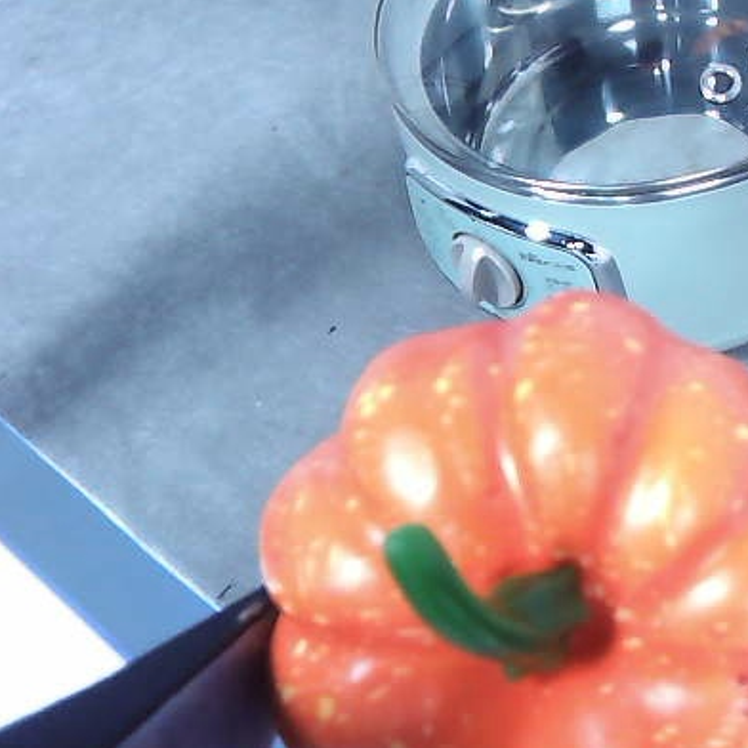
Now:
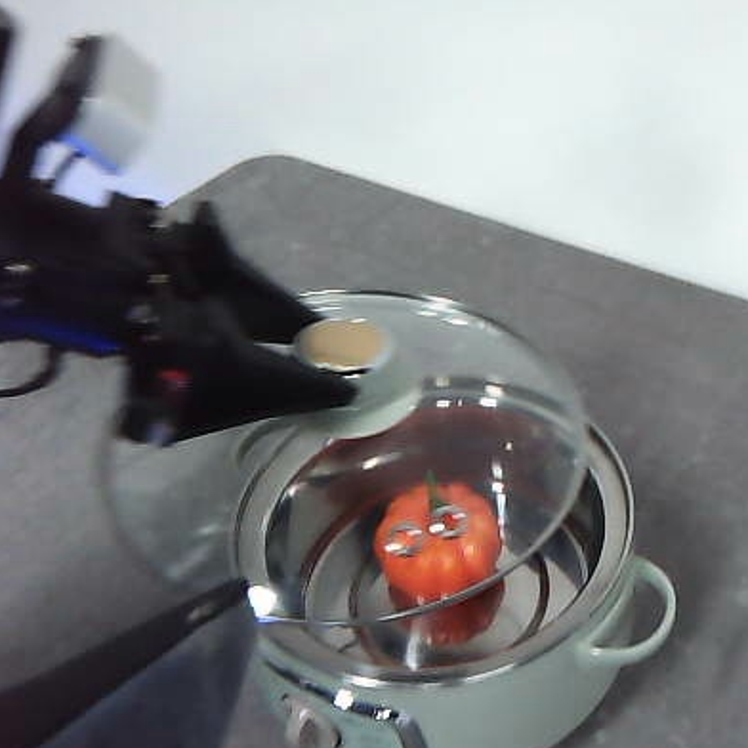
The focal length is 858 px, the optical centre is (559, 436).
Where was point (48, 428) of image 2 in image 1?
[193, 12]
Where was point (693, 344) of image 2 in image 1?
out of view
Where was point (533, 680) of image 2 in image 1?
out of view
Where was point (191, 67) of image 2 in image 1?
out of view
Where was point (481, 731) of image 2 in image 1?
[694, 286]
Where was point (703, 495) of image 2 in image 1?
out of view
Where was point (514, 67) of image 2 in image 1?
out of view
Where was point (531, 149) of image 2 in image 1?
out of view
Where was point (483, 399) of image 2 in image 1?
out of view
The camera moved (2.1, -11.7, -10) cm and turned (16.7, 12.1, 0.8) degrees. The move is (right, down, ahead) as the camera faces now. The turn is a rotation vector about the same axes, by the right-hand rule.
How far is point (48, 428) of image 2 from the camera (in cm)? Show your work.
Match in image 1: (193, 12)
Lens distortion: small
Corrected for the turn = (193, 12) rotated by (-16.7, -12.1, -0.8) degrees = (0, 268)
Parallax in y = 268 - 428 = -160 px
Pixels from centre = 268 - 436 = -168 px
Depth = (focal length * move down - pixels from centre * move ahead) / parallax = (858 * (-11.7) - (-168) * (-10)) / (-160) = (-10038.6 - 1680) / (-160) = -11718.6 / (-160) = 73.2 cm
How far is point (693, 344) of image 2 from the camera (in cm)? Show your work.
Match in image 1: out of view, so can't triangulate
Depth: about 82.9 cm
